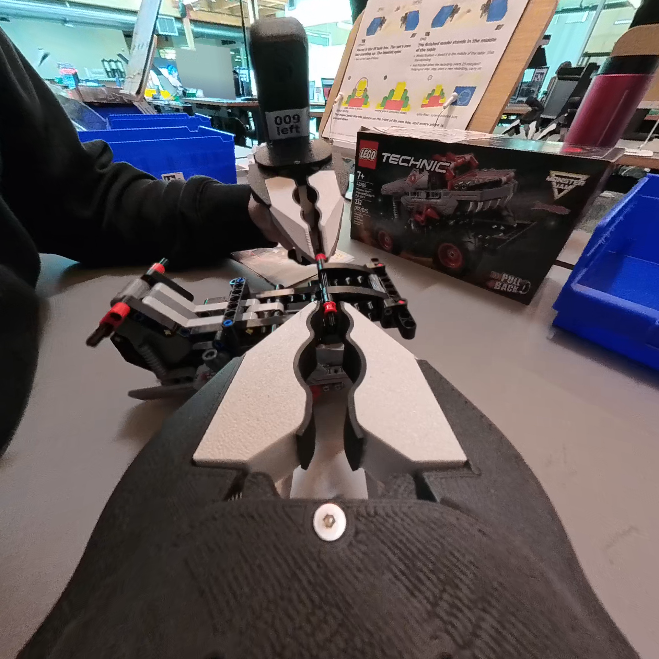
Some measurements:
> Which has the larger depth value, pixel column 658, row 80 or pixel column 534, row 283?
Looks like pixel column 658, row 80.
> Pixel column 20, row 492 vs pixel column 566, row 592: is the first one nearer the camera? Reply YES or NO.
NO
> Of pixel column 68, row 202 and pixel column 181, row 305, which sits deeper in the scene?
Pixel column 68, row 202 is more distant.
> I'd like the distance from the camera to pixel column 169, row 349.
I'd say 16.5cm.
